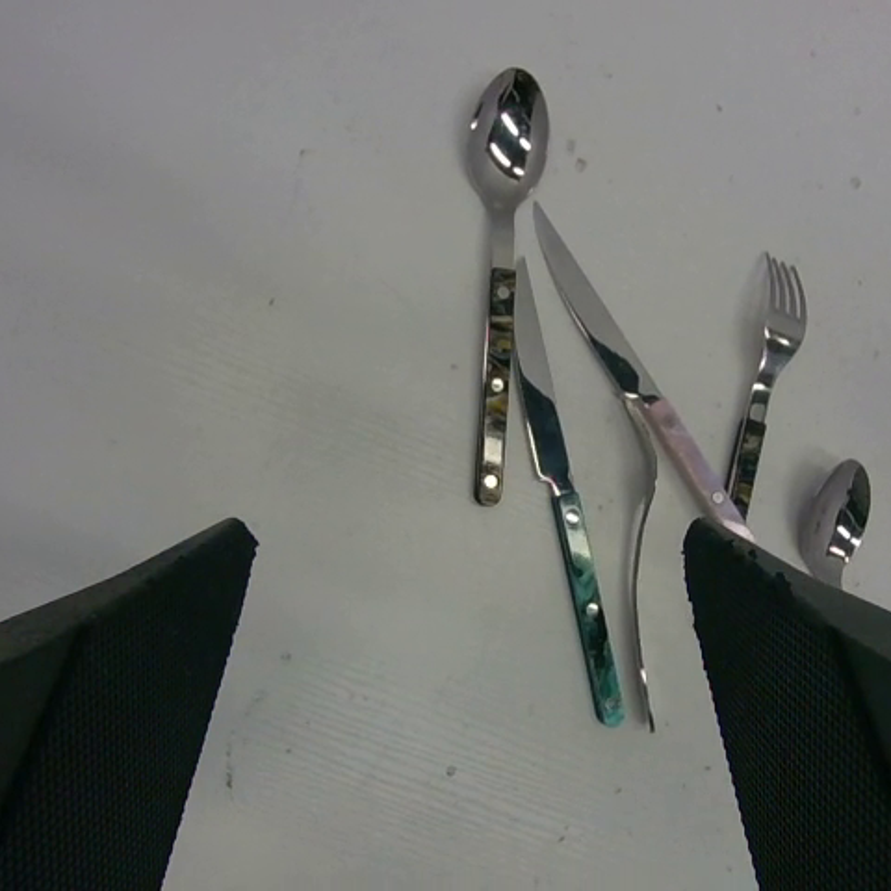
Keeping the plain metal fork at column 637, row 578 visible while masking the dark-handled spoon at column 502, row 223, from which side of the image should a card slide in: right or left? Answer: left
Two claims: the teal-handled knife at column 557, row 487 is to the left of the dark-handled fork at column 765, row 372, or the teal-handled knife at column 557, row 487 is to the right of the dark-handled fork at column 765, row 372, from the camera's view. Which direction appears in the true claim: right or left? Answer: left
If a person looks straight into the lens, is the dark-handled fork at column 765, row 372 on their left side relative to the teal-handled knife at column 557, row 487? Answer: yes
